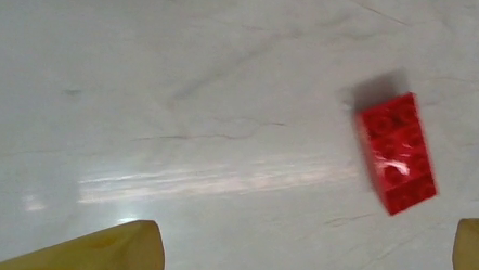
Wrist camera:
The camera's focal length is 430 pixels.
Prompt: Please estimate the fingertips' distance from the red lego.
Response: Approx. 13.8 cm

